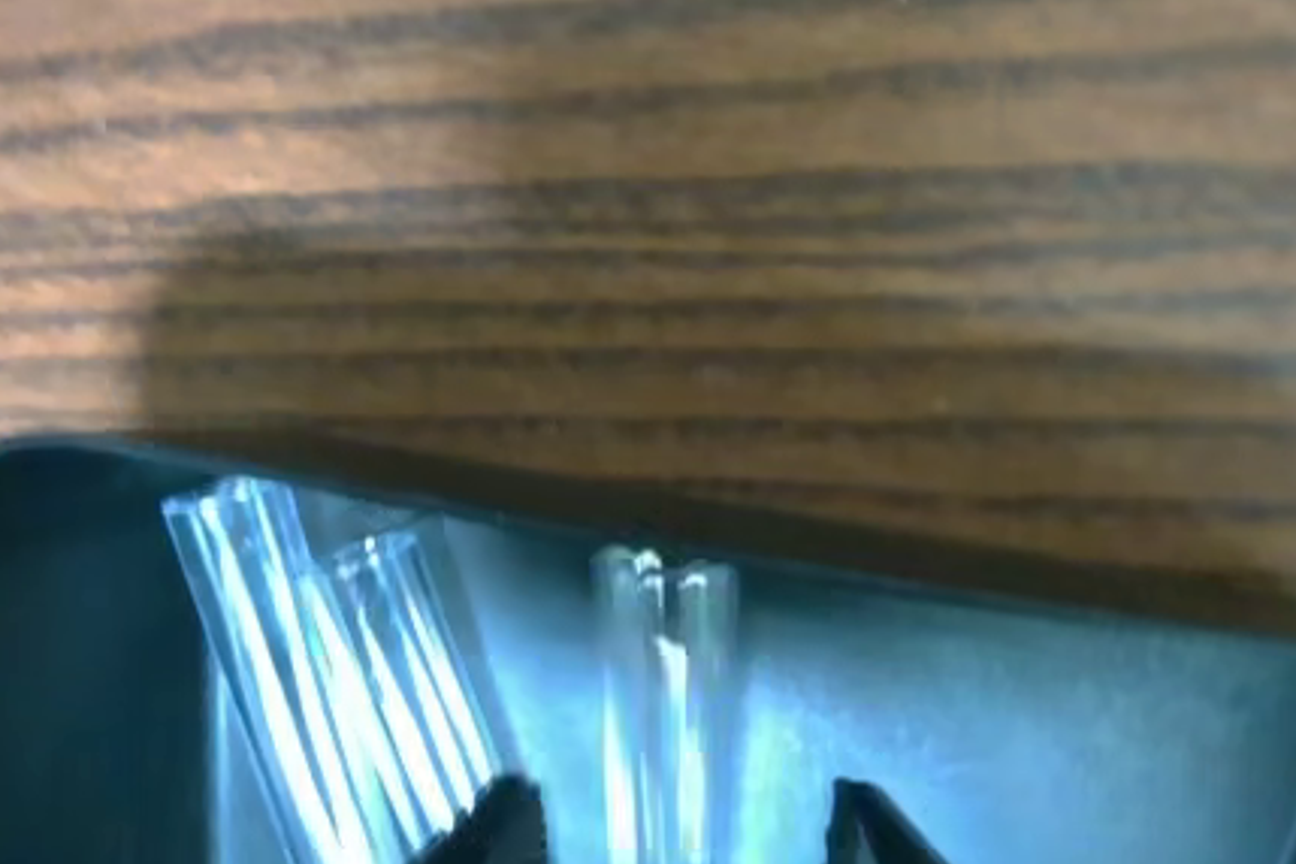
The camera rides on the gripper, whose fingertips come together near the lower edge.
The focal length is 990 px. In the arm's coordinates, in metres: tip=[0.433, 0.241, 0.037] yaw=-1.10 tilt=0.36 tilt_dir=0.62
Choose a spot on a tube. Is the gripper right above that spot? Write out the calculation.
Tube: at (663, 632)
Spot straight below the gripper: (732, 651)
Offset right in the picture ~ -0.010 m
Offset up in the picture ~ 0.003 m
Picture right, in the arm's axes = (cos(yaw), sin(yaw)) = (cos(-1.10), sin(-1.10)) = (0.454, -0.891)
Picture up, in the arm's axes = (-sin(yaw), cos(yaw)) = (0.891, 0.454)
Move = offset right * picture right + offset up * picture up = -0.010 * (0.454, -0.891) + 0.003 * (0.891, 0.454) = (-0.002, 0.010) m
Target = tip + move = (0.433, 0.241) + (-0.002, 0.010) = (0.431, 0.251) m
Length of the move = sqrt((-0.002)**2 + 0.010**2) = 0.010 m
Lined up (within 0.02 m)? 0.010 < 0.02, so yes
